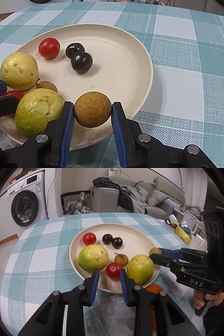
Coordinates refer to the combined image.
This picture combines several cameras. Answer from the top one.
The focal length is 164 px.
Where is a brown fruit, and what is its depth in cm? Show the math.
Position in the image: (92, 109)
Opposite edges: (74, 109), (110, 109)
Span in the image = 110 - 74 = 36 px
True span: about 2.6 cm
Depth = focal length * true span / span in the image = 164 * 2.6 / 36 = 11.8 cm
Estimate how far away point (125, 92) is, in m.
0.172
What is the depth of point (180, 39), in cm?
23.2
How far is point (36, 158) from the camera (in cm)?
6.3
